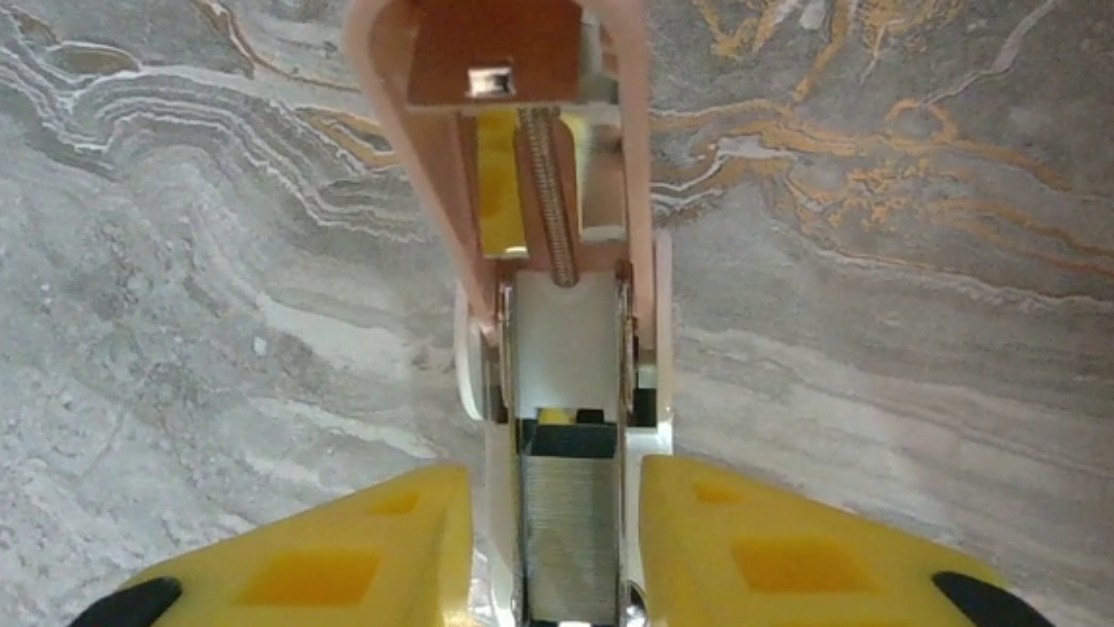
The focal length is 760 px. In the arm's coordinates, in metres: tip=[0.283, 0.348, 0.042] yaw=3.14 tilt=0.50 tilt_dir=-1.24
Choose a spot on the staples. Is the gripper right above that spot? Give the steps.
Staples: pixel (571, 519)
Spot straight below the gripper: (563, 483)
Gap right in the picture ≈ 0.001 m
Gap up in the picture ≈ -0.006 m
Picture right, in the arm's axes = (cos(yaw), sin(yaw)) = (cos(3.14), sin(3.14)) = (-1.000, 0.002)
Picture up, in the arm's axes = (-sin(yaw), cos(yaw)) = (-0.002, -1.000)
Move = gap right × picture right + gap up × picture up = 0.001 × (-1.000, 0.002) + (-0.006) × (-0.002, -1.000) = (-0.001, 0.006) m
New position = tip + move = (0.283, 0.348) + (-0.001, 0.006) = (0.282, 0.354) m
Distance to move = √((-0.001)² + 0.006²) = 0.006 m
Lined up (within 0.02 m)? 0.006 < 0.02, so yes
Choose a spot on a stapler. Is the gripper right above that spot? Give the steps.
Stapler: pixel (565, 327)
Spot straight below the gripper: (563, 483)
Gap right in the picture ≈ 0.001 m
Gap up in the picture ≈ 0.020 m
Picture right, in the arm's axes = (cos(yaw), sin(yaw)) = (cos(3.14), sin(3.14)) = (-1.000, 0.002)
Picture up, in the arm's axes = (-sin(yaw), cos(yaw)) = (-0.002, -1.000)
Move = gap right × picture right + gap up × picture up = 0.001 × (-1.000, 0.002) + 0.020 × (-0.002, -1.000) = (-0.001, -0.020) m
New position = tip + move = (0.283, 0.348) + (-0.001, -0.020) = (0.282, 0.328) m
Distance to move = √((-0.001)² + (-0.020)²) = 0.02002 m
Lined up (within 0.02 m)? 0.02002 ≥ 0.02, so no
